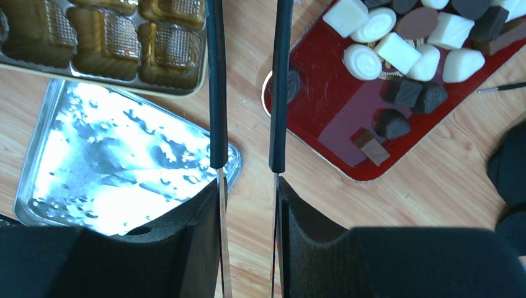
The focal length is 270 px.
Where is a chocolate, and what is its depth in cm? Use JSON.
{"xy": [486, 30], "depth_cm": 22.8}
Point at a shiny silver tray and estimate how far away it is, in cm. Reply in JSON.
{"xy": [117, 162], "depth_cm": 27.0}
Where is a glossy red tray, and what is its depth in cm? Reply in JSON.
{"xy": [337, 102], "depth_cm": 26.7}
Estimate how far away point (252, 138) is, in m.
0.276
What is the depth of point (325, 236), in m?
0.069
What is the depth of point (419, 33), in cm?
22.8
